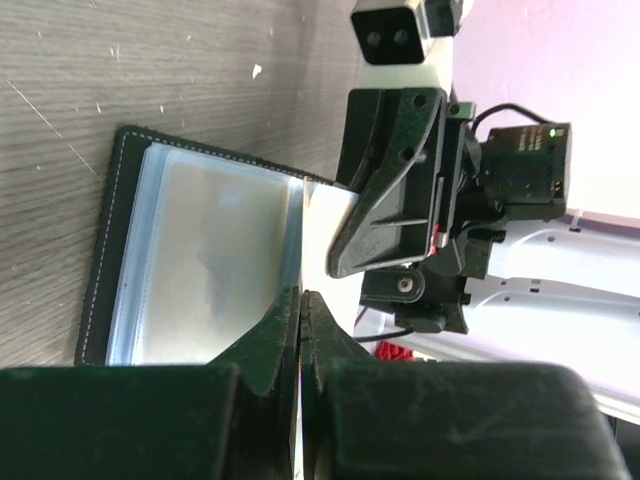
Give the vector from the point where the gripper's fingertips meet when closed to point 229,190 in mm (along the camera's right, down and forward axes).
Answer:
(-30, -39, 29)

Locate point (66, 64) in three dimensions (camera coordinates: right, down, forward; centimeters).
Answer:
(-8.9, -6.1, 14.7)

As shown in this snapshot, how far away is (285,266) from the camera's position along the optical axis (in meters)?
0.19

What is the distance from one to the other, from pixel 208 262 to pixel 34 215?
0.07 meters

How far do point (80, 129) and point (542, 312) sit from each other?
1.347 feet

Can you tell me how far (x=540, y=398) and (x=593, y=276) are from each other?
0.38m

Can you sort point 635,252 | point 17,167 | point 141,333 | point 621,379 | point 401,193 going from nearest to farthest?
point 17,167 < point 141,333 < point 401,193 < point 635,252 < point 621,379

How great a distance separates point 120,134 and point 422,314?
0.37 metres

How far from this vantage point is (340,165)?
25.6cm

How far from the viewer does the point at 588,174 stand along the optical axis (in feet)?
2.18

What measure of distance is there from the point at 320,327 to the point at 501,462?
7.3cm

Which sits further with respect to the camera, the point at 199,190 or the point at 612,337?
the point at 612,337

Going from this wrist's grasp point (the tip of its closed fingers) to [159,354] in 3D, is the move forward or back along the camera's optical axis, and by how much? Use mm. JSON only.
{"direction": "forward", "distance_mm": 24}

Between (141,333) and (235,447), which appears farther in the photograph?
(141,333)

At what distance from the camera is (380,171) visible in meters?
0.24

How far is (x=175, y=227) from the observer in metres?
0.17

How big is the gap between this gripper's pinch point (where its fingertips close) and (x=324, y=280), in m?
0.07

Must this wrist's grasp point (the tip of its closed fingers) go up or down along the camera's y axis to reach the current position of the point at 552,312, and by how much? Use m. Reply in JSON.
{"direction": "down", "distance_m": 0.049}

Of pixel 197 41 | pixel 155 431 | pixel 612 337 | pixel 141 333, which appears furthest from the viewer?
pixel 612 337

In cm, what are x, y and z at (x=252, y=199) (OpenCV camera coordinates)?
(-2.9, -1.7, 18.3)

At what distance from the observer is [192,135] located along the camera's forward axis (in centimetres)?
21.8

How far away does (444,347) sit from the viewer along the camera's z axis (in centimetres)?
75.1

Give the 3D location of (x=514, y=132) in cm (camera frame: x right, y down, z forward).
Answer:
(13.8, -7.6, 31.1)

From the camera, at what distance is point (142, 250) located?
0.17 m

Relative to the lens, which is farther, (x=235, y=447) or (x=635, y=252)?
(x=635, y=252)

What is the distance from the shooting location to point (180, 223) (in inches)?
6.77

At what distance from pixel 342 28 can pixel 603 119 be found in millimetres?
479
